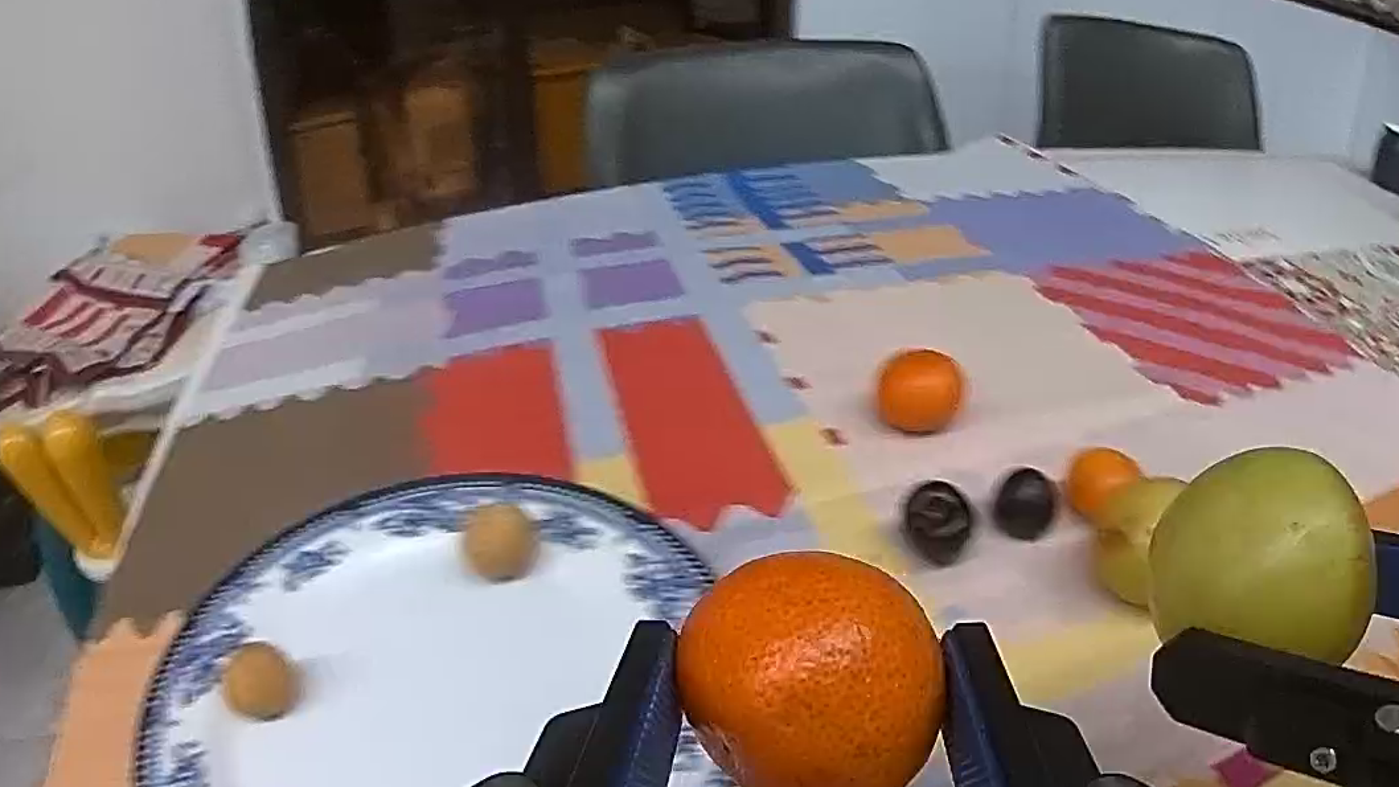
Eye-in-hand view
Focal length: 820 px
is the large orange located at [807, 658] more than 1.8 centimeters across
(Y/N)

Y

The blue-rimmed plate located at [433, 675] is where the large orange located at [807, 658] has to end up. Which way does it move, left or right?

left

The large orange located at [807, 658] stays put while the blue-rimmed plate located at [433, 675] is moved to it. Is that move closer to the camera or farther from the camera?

closer

